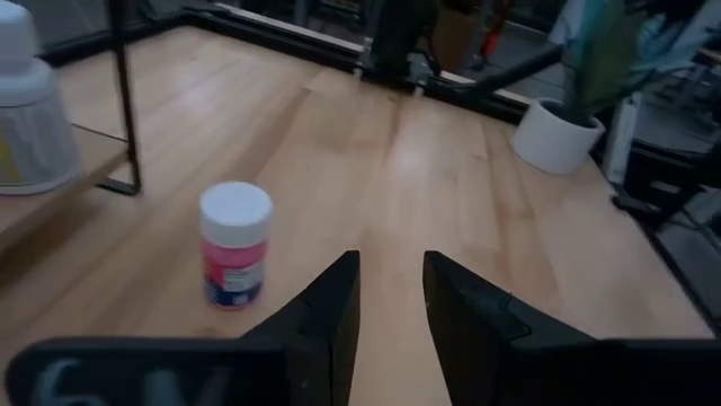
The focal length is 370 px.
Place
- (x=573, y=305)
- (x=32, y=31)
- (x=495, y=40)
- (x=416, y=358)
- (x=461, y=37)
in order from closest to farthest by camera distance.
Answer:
(x=32, y=31) → (x=416, y=358) → (x=573, y=305) → (x=461, y=37) → (x=495, y=40)

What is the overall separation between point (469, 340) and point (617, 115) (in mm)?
652

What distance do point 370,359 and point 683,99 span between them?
4.828 metres

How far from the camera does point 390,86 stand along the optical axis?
636 millimetres

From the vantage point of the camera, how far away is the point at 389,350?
0.802ft

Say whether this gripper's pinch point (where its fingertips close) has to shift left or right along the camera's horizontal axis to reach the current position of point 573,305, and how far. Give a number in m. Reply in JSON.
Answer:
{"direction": "right", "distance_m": 0.180}

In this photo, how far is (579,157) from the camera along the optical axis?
0.513 m

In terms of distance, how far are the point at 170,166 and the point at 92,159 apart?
8.4 centimetres

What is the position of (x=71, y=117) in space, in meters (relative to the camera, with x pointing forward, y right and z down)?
(0.346, -0.279, -0.086)

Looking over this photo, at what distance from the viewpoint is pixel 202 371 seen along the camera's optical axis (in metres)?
0.034

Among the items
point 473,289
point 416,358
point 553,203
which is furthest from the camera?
point 553,203

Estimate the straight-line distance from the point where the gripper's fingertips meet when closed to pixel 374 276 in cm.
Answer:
18.5

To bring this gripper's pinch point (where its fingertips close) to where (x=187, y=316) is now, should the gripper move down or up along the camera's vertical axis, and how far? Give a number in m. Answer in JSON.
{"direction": "down", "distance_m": 0.049}

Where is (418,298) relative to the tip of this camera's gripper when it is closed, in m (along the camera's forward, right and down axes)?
(0.176, 0.033, 0.052)

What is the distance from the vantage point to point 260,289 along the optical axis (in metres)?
0.245

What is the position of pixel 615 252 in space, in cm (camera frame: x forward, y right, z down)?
(41.0, 28.6, 5.0)

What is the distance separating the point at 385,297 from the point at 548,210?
0.273m

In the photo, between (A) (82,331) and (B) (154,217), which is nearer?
(A) (82,331)

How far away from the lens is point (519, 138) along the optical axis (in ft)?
1.779

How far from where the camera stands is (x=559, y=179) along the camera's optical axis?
1.697 feet

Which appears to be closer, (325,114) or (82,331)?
(82,331)

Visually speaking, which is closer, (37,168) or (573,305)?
(37,168)

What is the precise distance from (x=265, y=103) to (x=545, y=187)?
388 millimetres

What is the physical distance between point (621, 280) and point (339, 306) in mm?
411

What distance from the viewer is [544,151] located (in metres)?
0.513

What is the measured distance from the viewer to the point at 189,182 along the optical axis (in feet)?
1.048

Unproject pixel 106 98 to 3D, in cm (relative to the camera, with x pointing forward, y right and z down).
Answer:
(38.6, -27.5, -11.7)
